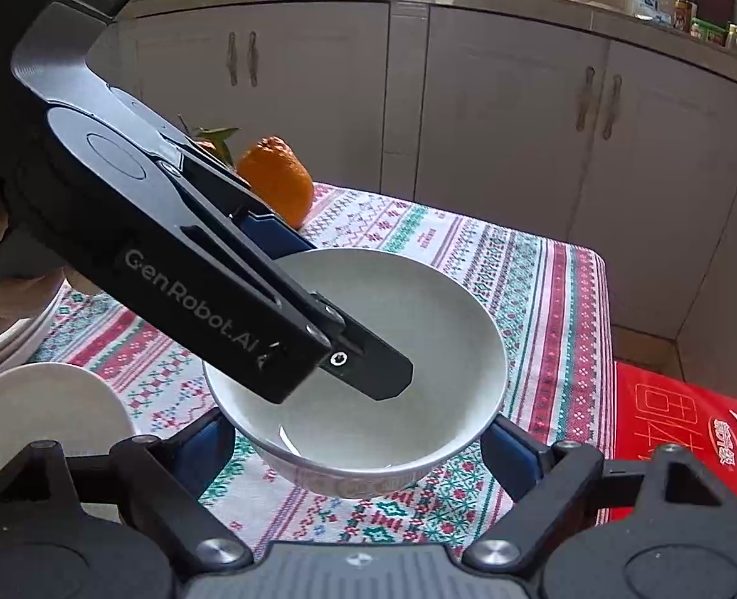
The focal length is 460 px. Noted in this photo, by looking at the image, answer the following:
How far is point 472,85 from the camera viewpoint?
91.3 centimetres

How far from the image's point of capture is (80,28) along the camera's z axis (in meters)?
0.104

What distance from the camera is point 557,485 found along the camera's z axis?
0.251 ft

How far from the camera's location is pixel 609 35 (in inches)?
28.47

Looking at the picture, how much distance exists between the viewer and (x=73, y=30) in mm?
99

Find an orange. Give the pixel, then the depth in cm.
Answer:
(277, 178), 42.0 cm

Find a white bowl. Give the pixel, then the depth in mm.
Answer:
(443, 360), 175 mm

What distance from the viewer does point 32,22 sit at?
0.233 feet

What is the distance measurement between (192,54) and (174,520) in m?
1.281

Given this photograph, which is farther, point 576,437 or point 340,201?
point 340,201

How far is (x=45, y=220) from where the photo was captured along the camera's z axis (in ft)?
0.240

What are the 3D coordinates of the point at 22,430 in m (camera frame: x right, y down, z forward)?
(-0.178, 0.067, 0.186)

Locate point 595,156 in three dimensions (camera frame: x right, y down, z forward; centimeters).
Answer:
(49.4, -31.1, 89.9)

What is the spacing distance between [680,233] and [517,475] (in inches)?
42.12

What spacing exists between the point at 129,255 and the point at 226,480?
0.641 feet

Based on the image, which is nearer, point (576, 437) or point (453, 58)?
point (576, 437)

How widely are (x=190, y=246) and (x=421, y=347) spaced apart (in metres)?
0.117

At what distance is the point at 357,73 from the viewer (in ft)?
3.207

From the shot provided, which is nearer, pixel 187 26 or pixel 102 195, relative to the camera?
pixel 102 195
